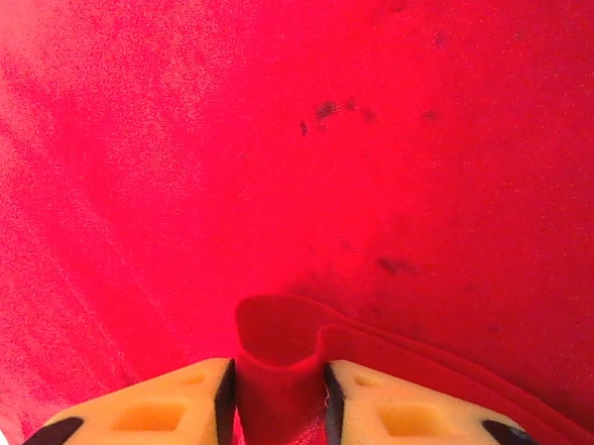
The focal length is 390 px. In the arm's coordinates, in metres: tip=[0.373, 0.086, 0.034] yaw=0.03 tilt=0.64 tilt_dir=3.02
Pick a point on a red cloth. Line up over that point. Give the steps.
Red cloth: pixel (377, 159)
Going straight down, the gripper lands at: (280, 377)
Offset right in the image ≈ 0.012 m
Offset up in the image ≈ 0.051 m
Image right, in the arm's axes = (cos(yaw), sin(yaw)) = (cos(0.03), sin(0.03)) = (1.000, 0.030)
Image up, in the arm's axes = (-sin(yaw), cos(yaw)) = (-0.030, 1.000)
Move = offset right × image right + offset up × image up = 0.012 × (1.000, 0.030) + 0.051 × (-0.030, 1.000) = (0.010, 0.051) m
Target = tip + move = (0.373, 0.086) + (0.010, 0.051) = (0.383, 0.137) m
Distance to move = √(0.010² + 0.051²) = 0.052 m
Lined up before moving (within 0.02 m)? 0.052 ≥ 0.02, so no
